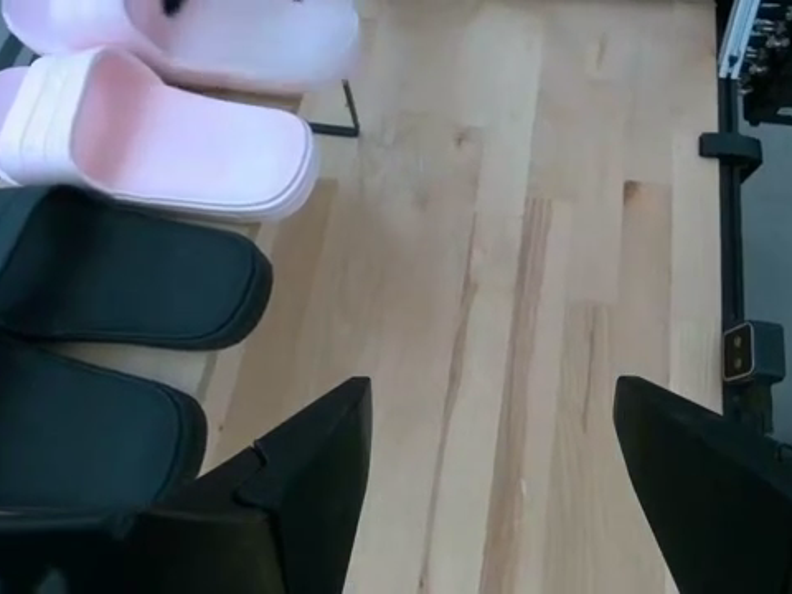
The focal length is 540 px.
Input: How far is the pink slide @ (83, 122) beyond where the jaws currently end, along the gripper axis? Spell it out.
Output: twenty-five centimetres
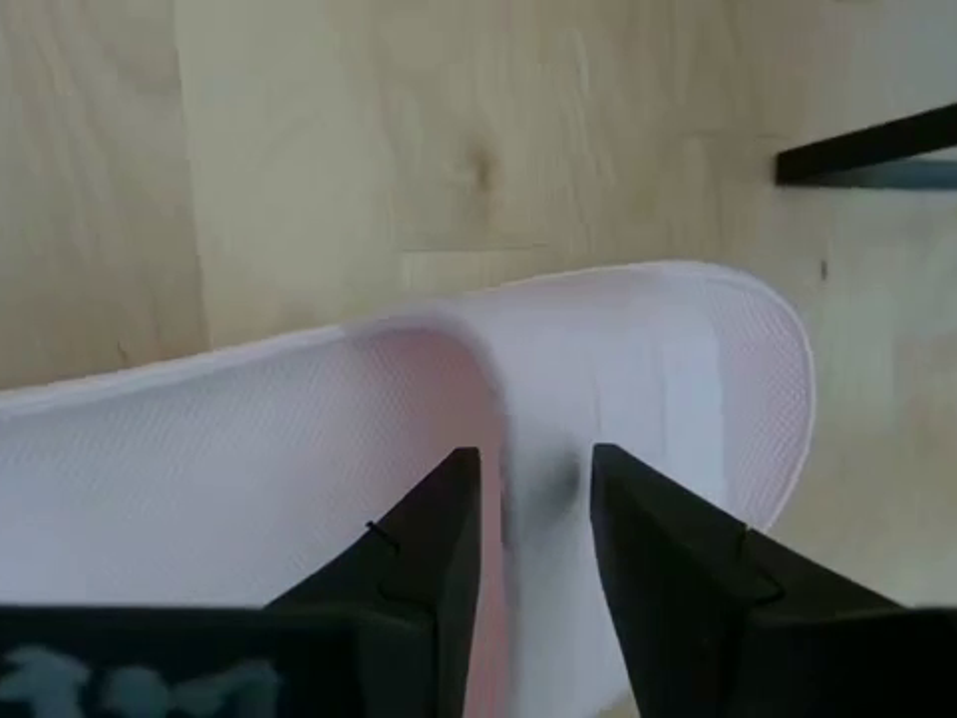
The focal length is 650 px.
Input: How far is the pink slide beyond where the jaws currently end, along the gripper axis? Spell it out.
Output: two centimetres
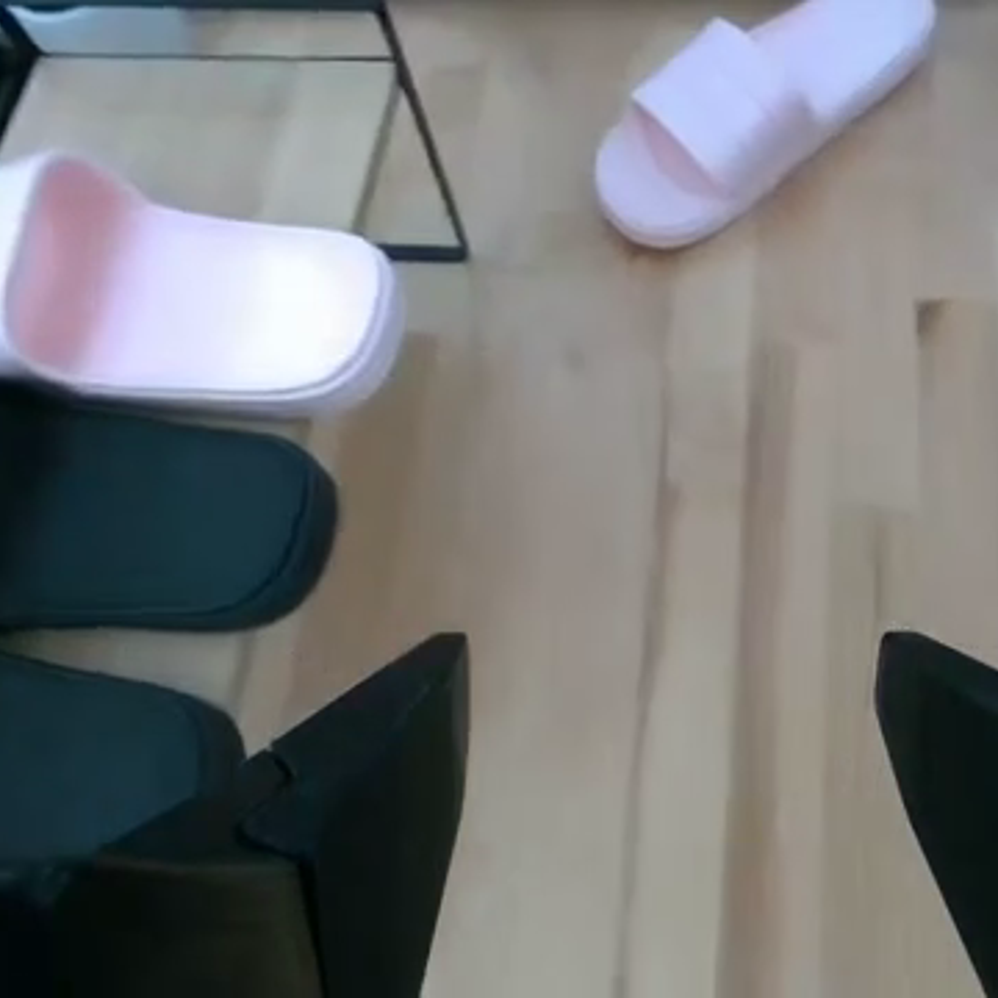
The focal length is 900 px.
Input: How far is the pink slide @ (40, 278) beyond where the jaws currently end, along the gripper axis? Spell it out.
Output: twenty-six centimetres
